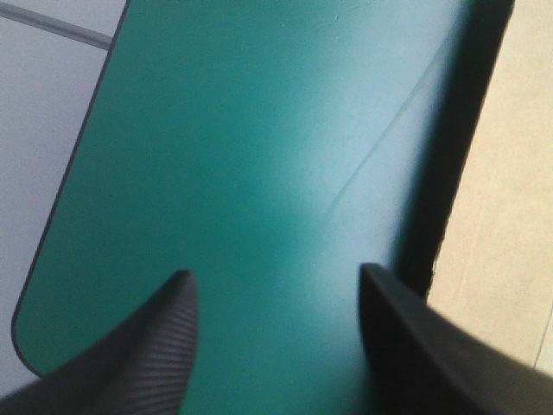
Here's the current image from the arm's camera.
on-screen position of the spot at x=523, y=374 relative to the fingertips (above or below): Below.
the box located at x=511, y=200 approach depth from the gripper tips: 128 millimeters.
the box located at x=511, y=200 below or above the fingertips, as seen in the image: Above.
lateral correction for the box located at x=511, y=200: Right.
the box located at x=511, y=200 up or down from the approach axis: Down.
